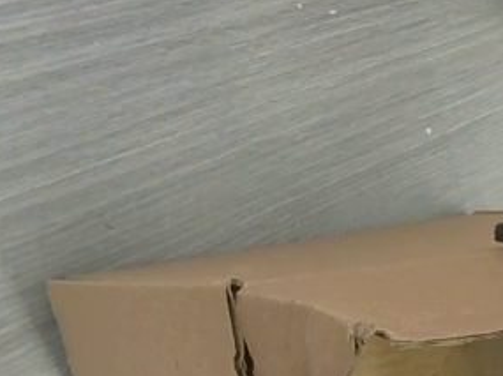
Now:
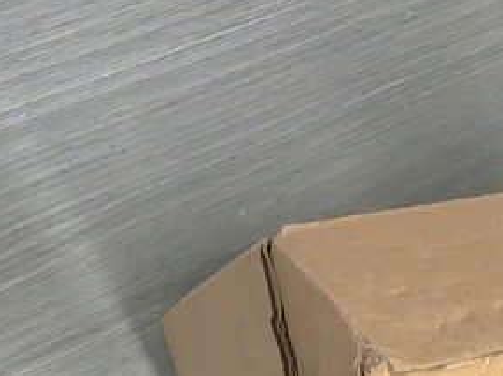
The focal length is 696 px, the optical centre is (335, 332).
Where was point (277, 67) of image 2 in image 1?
[174, 189]
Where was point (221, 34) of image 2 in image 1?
[118, 157]
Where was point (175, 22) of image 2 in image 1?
[71, 146]
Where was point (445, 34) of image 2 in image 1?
[334, 154]
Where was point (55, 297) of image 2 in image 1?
out of view
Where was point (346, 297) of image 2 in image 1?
moved
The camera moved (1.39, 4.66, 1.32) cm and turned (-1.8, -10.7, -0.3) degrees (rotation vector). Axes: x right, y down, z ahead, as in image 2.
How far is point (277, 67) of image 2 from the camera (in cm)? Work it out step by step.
Match in image 1: (174, 189)
Lens distortion: small
Corrected for the turn = (174, 189) rotated by (1.8, 10.7, 0.3) degrees = (307, 169)
Disparity in y = 169 - 67 = 102 px
Pixels from centre = 169 - 332 = -163 px
Depth = (focal length × move down - pixels from centre × move ahead) / disparity = (696 × 4.66 - (-163) × 1.32) / 102 = (3243.36 - (-215.16)) / 102 = 3458.52 / 102 = 33.9 cm
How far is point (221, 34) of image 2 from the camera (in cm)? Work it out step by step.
Match in image 1: (118, 157)
Lens distortion: small
Corrected for the turn = (118, 157) rotated by (1.8, 10.7, 0.3) degrees = (254, 140)
Disparity in y = 140 - 34 = 106 px
Pixels from centre = 140 - 332 = -192 px
Depth = (focal length × move down - pixels from centre × move ahead) / disparity = (696 × 4.66 - (-192) × 1.32) / 106 = (3243.36 - (-253.44)) / 106 = 3496.8 / 106 = 33.0 cm
